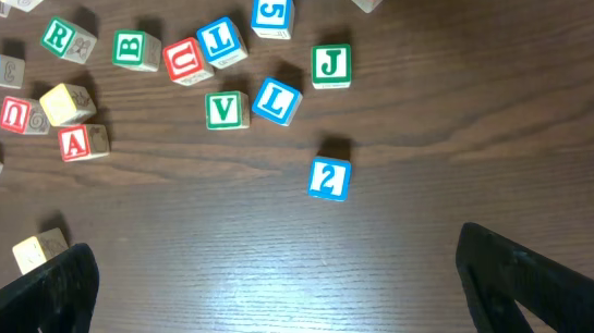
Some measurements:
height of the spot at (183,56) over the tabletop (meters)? 0.031 m
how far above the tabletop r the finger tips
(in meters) 0.216 m
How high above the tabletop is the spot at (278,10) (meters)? 0.031 m
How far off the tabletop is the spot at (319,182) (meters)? 0.030 m
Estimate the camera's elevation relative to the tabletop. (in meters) 0.310 m
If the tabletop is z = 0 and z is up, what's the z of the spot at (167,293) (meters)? 0.000 m
